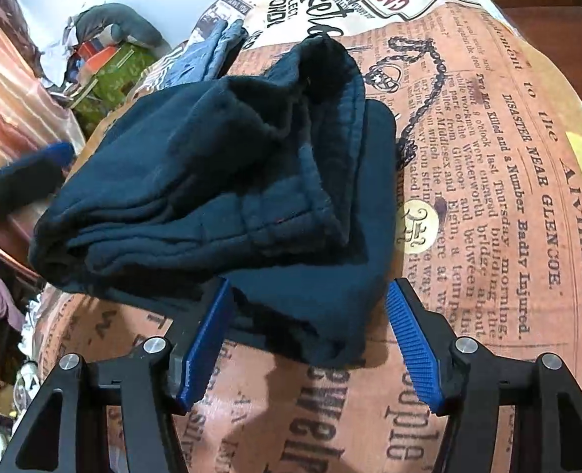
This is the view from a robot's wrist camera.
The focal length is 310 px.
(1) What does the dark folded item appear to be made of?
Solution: It appears to be made of woven or knitted fabric.
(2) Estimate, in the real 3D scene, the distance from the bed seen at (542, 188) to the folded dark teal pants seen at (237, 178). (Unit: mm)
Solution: Approximately 196 mm.
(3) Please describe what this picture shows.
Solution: A loosely folded dark garment lies on a tan cover printed with text, with the black and blue fingers of a gripper in the foreground and assorted items in the background at the upper left.
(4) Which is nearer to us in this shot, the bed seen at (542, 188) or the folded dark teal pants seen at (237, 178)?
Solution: the folded dark teal pants
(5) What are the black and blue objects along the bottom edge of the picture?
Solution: Gripper fingers
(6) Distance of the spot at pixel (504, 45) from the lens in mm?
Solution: It's 230 mm away.
